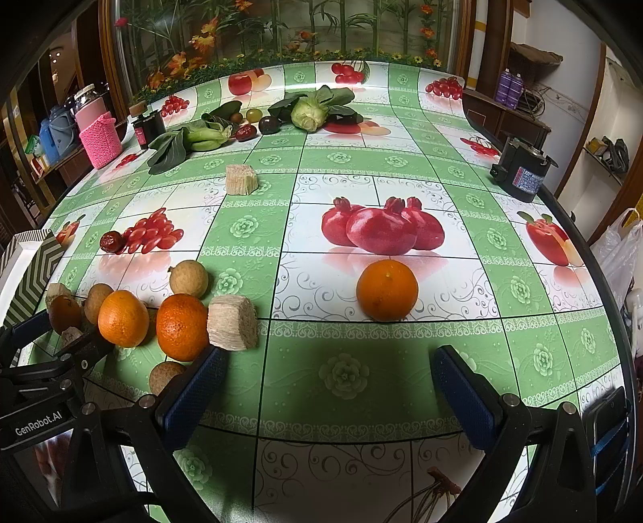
the spot at pixel (x=347, y=291) observed depth	13.6 cm
nearer to lens (the spot at pixel (x=309, y=144) / the spot at pixel (x=490, y=255))	the spot at pixel (x=490, y=255)
d_depth(the spot at pixel (x=136, y=256), the spot at pixel (x=530, y=359))	4.7 cm
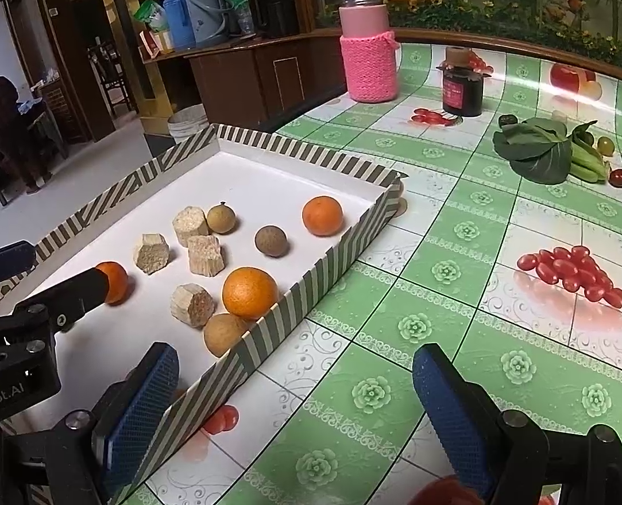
the spot at pixel (x=78, y=454) observed depth	5.6 cm
nearer to lens (the spot at pixel (x=282, y=414) / the spot at pixel (x=134, y=57))	the spot at pixel (x=282, y=414)
d_depth(the spot at pixel (x=308, y=84), the spot at pixel (x=88, y=259))	114.9 cm
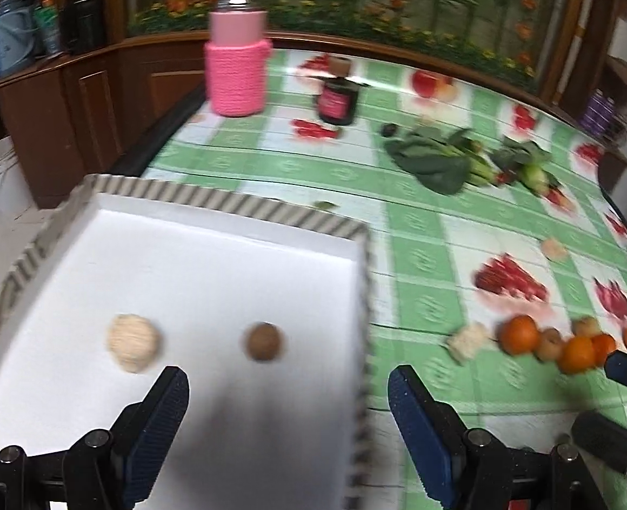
the spot at pixel (x=493, y=493) observed depth	4.9 cm
nearer to lens (the spot at pixel (x=64, y=265) / the spot at pixel (x=71, y=341))	the spot at pixel (x=71, y=341)
d_depth(the spot at pixel (x=393, y=22), the spot at pixel (x=117, y=254))	80.2 cm
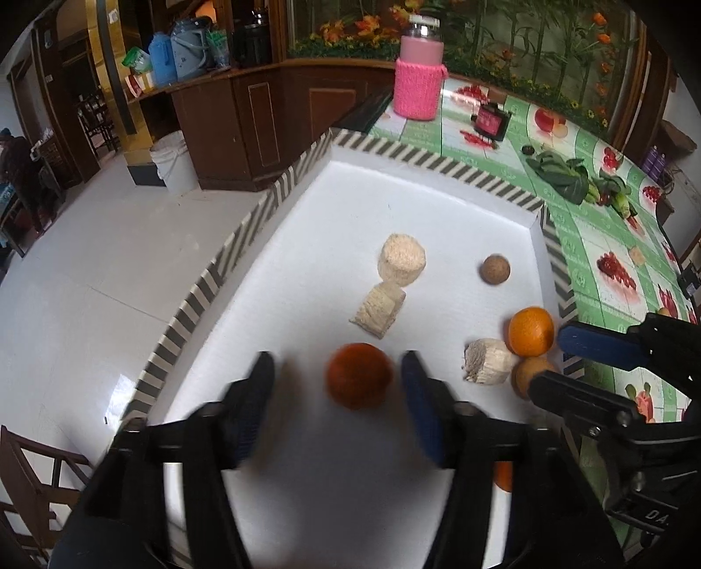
the spot at pixel (x=146, y=140) observed depth	131.0 cm
nearer to lens (the spot at pixel (x=192, y=168) / the spot at pixel (x=535, y=103))	the spot at pixel (x=535, y=103)
d_depth(the spot at pixel (x=231, y=186), the spot at pixel (x=374, y=84))	50.2 cm
